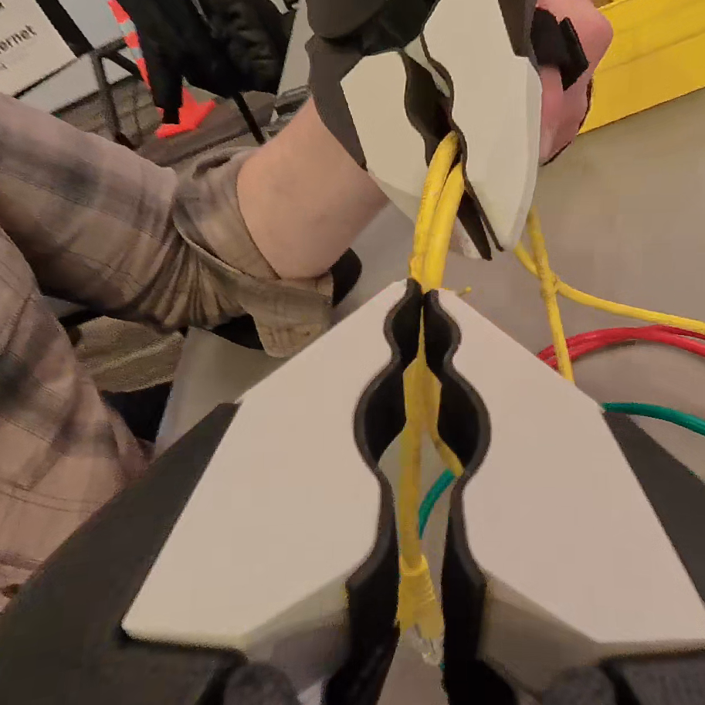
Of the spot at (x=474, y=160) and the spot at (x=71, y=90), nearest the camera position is the spot at (x=474, y=160).
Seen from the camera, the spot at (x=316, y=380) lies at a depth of ten centimetres.
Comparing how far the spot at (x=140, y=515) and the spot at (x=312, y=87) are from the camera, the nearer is the spot at (x=140, y=515).
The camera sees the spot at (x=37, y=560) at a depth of thirty-six centimetres.
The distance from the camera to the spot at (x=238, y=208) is forty-three centimetres.
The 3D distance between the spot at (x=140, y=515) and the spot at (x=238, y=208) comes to thirty-seven centimetres.
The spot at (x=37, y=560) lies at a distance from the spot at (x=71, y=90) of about five hundred fifteen centimetres.
